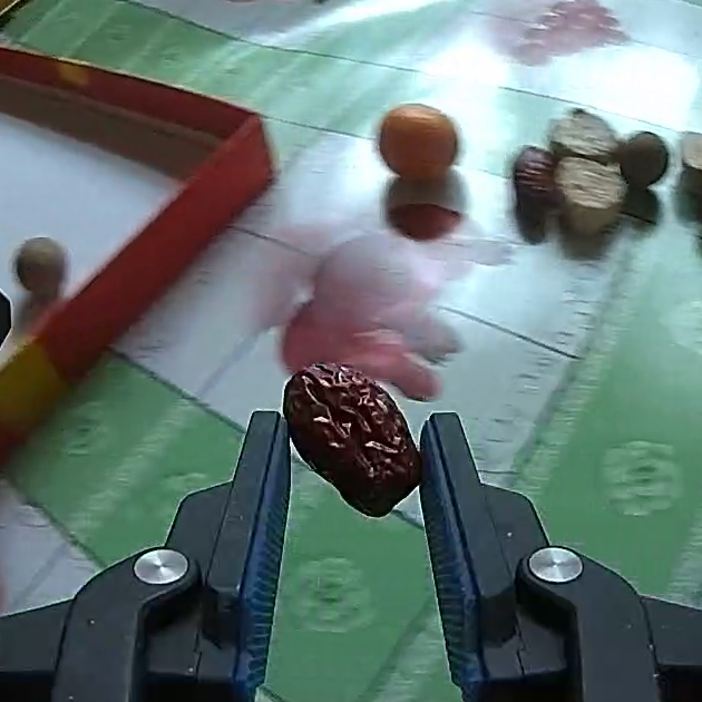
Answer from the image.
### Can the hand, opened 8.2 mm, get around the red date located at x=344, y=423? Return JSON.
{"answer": false}

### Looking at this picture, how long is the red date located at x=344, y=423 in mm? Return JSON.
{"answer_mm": 29}

